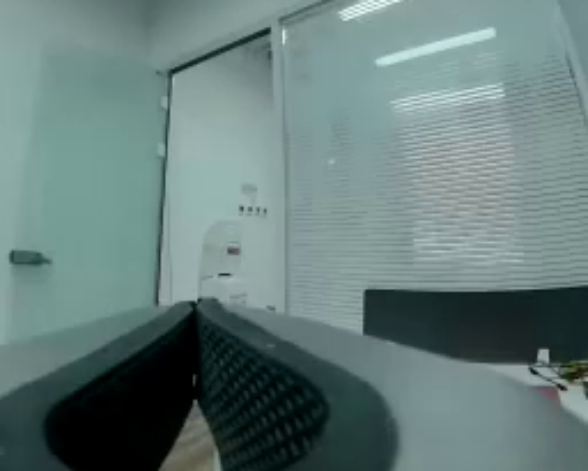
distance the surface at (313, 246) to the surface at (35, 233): 5 ft
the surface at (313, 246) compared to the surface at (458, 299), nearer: the surface at (458, 299)
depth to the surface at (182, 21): 6 ft
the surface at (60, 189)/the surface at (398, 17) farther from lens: the surface at (60, 189)
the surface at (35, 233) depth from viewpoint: 5 ft
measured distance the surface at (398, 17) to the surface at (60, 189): 6 ft
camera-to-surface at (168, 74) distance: 7 ft
